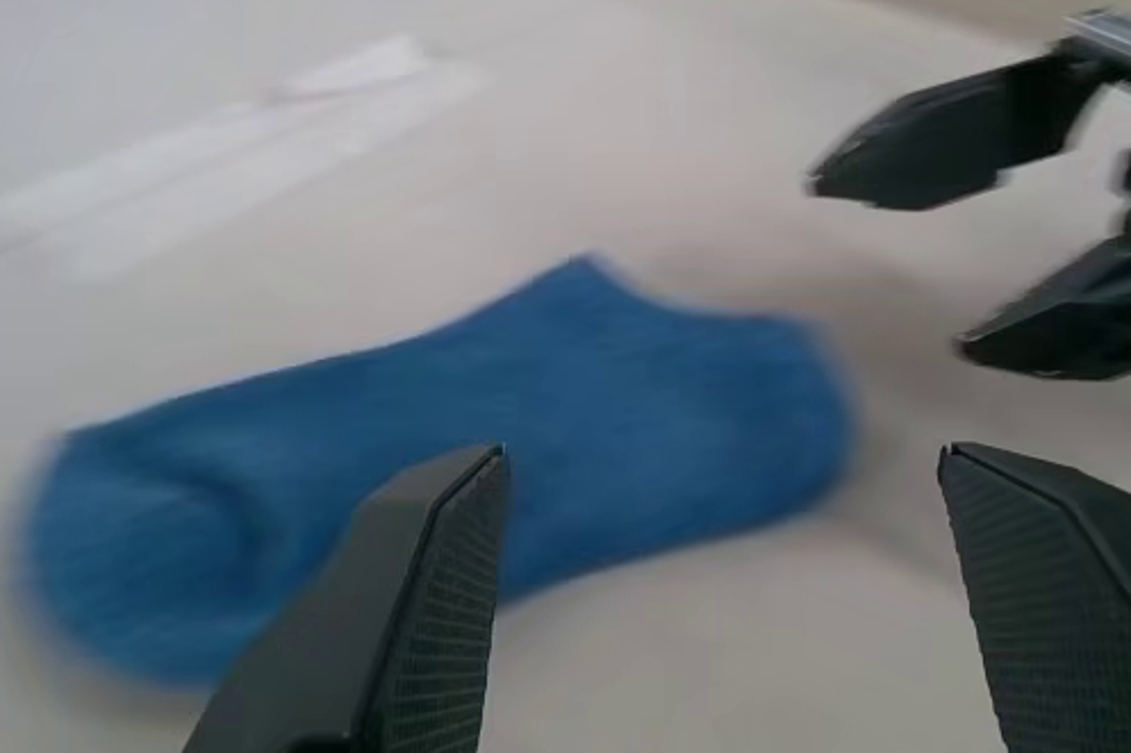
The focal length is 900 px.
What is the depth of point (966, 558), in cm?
9.9
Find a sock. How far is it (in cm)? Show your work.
Position in the image: (658, 426)
Opposite edges: (33, 583), (816, 348)
Size in pixels = sqrt((816 - 33)^2 + (583 - 348)^2) = 818 px
Actual size: about 16.4 cm
Depth = focal length * actual size / size in pixels = 900 * 16.4 / 818 = 18.0 cm
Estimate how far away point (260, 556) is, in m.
0.164
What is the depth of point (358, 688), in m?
0.060
